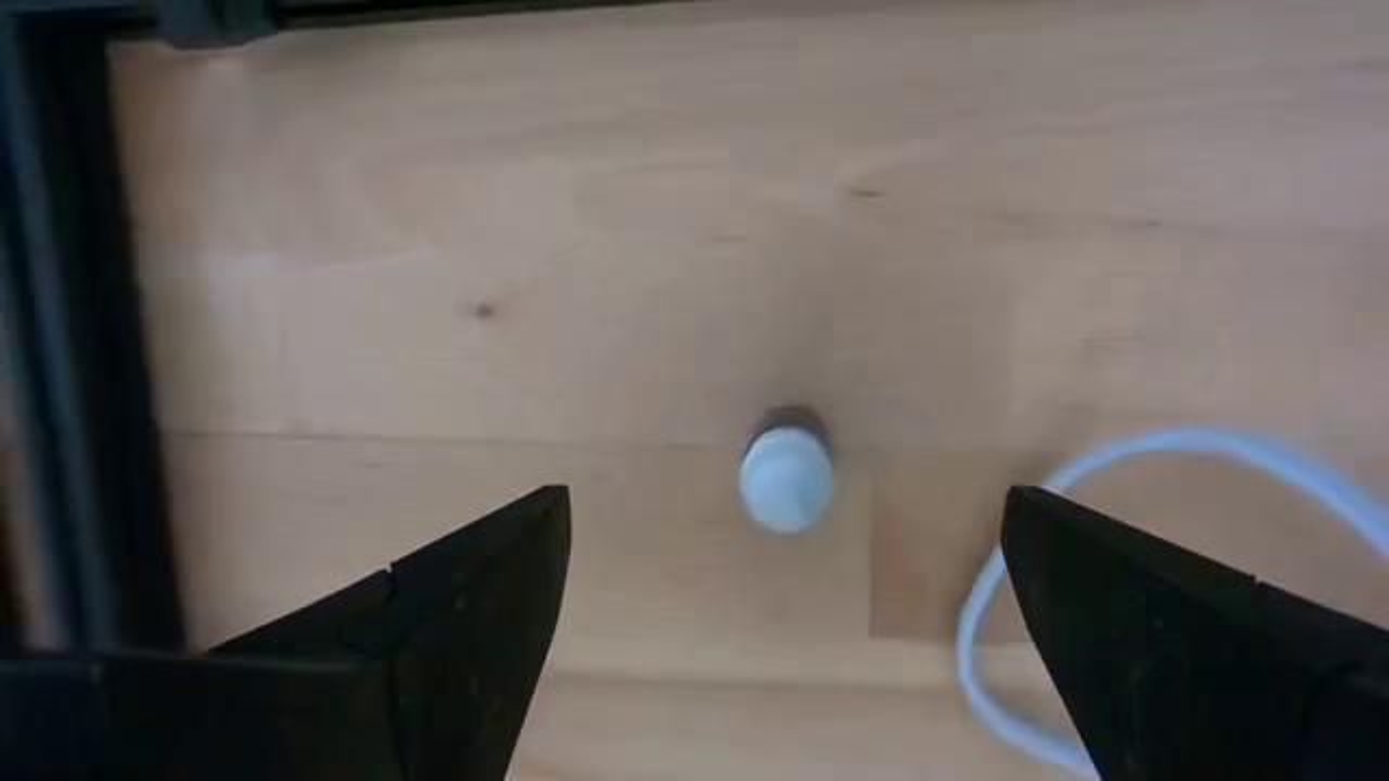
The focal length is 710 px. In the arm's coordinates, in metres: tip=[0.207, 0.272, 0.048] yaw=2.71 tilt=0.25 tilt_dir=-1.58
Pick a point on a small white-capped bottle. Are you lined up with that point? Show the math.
Small white-capped bottle: pixel (782, 476)
Spot straight below the gripper: (768, 486)
Error right in the picture ≈ 0.004 m
Error up in the picture ≈ 0.002 m
Picture right, in the arm's axes = (cos(yaw), sin(yaw)) = (cos(2.71), sin(2.71)) = (-0.908, 0.418)
Picture up, in the arm's axes = (-sin(yaw), cos(yaw)) = (-0.418, -0.908)
Move = error right × picture right + error up × picture up = 0.004 × (-0.908, 0.418) + 0.002 × (-0.418, -0.908) = (-0.004, 0.000) m
Target = tip + move = (0.207, 0.272) + (-0.004, 0.000) = (0.203, 0.272) m
Distance to move = √((-0.004)² + 0.000²) = 0.004 m
Lined up (within 0.02 m)? 0.004 < 0.02, so yes
